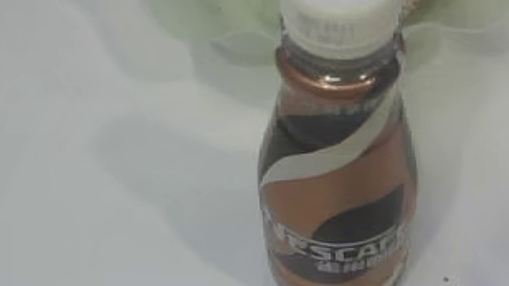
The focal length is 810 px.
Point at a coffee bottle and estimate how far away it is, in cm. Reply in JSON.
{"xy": [339, 179], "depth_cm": 25.2}
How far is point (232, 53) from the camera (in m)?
0.404
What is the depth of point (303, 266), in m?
0.293
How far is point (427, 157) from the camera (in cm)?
38.0
